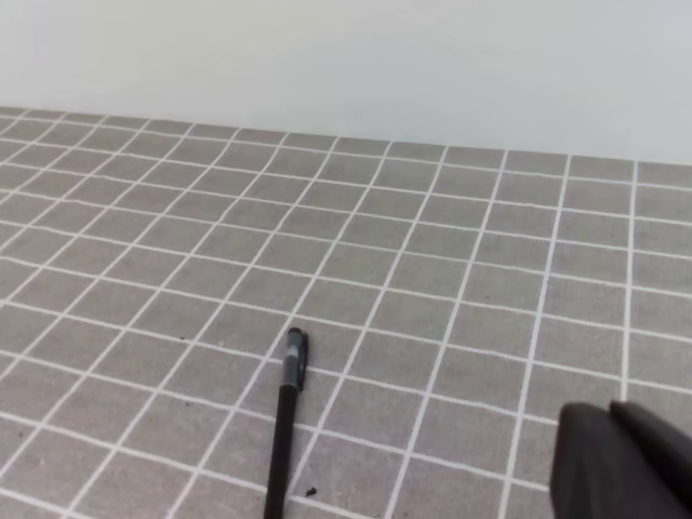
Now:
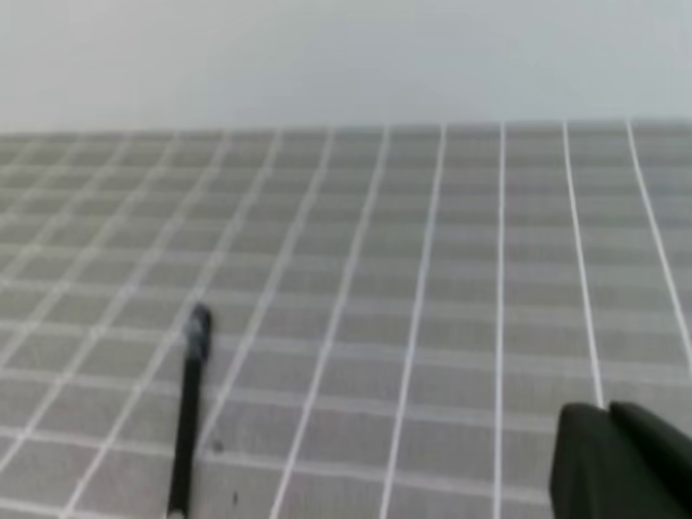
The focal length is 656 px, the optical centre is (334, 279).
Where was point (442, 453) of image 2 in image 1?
out of view
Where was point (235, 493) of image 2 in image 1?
out of view
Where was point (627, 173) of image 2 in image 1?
out of view
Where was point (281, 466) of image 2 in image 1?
out of view
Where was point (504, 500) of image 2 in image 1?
out of view
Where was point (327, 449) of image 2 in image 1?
out of view
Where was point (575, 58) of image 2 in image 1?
out of view
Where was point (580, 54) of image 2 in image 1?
out of view
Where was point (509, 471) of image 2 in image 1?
out of view
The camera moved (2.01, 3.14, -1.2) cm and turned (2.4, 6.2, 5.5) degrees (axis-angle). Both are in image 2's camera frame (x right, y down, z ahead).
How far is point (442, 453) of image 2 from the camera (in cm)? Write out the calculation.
In image 1: out of view, so can't triangulate
Estimated depth ~ 29.3 cm
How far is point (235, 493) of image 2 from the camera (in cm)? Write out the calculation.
In image 1: out of view, so can't triangulate
Estimated depth ~ 27.6 cm
